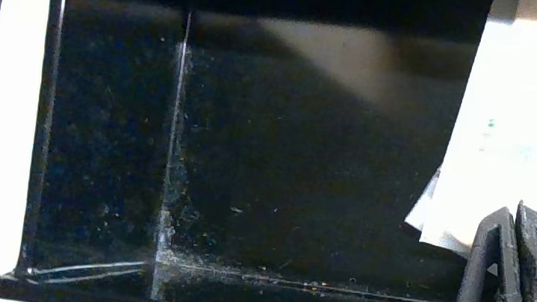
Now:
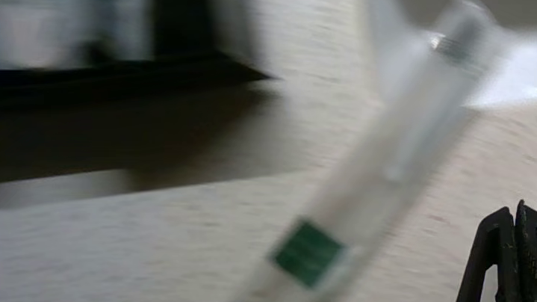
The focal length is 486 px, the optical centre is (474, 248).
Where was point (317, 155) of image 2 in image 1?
out of view
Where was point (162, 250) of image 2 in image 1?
out of view
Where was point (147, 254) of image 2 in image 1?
out of view
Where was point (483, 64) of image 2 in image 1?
out of view
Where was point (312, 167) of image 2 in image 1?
out of view
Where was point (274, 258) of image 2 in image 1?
out of view
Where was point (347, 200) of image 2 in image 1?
out of view
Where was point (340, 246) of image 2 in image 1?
out of view
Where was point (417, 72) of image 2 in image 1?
out of view
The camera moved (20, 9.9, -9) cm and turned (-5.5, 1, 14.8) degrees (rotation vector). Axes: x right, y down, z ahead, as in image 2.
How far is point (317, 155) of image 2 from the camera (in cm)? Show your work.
In image 1: out of view, so can't triangulate
Depth ≈ 24.3 cm
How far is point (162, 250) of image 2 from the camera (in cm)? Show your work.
In image 1: out of view, so can't triangulate
Depth ≈ 24.6 cm
